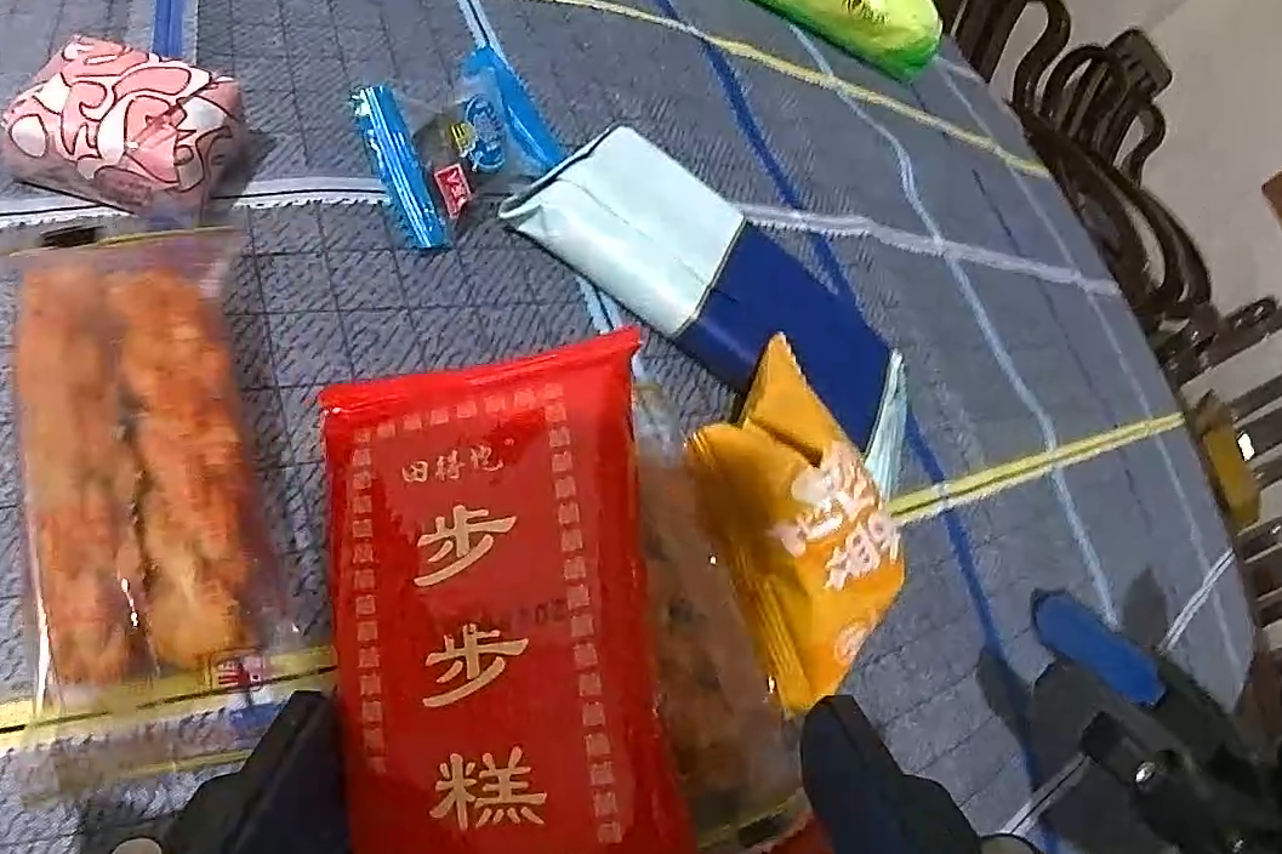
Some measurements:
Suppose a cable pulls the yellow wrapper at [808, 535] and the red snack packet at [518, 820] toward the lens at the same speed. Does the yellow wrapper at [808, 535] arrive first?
no
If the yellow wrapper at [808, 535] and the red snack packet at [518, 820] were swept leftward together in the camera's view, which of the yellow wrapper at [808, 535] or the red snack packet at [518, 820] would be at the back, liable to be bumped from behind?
the yellow wrapper
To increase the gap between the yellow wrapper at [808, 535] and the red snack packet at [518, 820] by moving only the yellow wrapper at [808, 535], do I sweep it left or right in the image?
right
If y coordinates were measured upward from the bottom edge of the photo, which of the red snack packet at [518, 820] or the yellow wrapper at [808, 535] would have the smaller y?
the red snack packet
